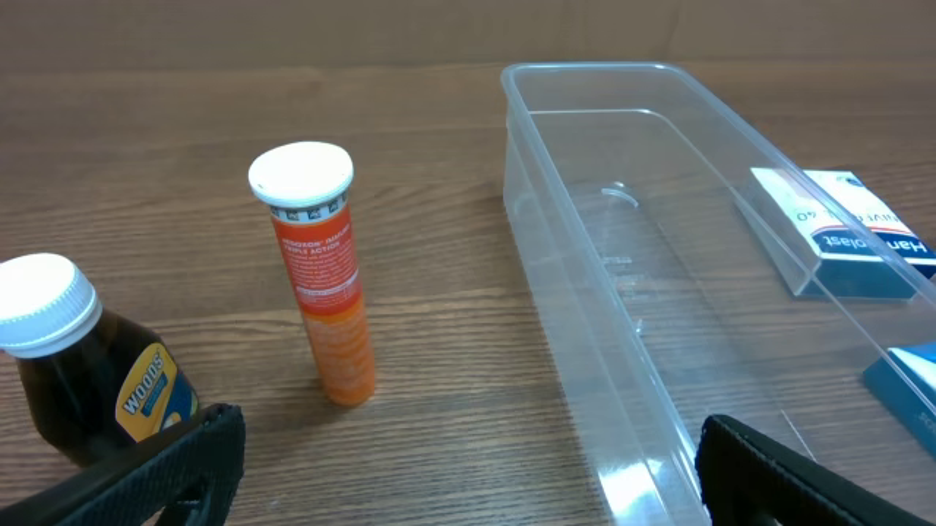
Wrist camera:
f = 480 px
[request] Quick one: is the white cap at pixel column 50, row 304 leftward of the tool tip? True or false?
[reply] True.
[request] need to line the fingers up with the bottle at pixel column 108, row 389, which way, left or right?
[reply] Left.
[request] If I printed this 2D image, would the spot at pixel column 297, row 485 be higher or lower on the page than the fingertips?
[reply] Lower.
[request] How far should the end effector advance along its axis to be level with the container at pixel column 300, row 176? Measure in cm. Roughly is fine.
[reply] 8 cm.
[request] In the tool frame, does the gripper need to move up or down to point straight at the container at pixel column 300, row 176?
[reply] Up.
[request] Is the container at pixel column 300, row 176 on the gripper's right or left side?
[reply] Left.
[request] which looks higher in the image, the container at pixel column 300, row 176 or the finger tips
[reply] The container at pixel column 300, row 176.
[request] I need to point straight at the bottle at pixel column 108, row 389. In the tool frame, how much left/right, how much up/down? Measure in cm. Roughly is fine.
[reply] 13 cm to the left, 4 cm down.
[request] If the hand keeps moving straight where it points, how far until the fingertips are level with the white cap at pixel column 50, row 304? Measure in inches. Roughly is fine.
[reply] 2 in.
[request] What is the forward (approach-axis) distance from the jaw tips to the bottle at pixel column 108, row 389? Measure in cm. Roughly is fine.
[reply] 6 cm.
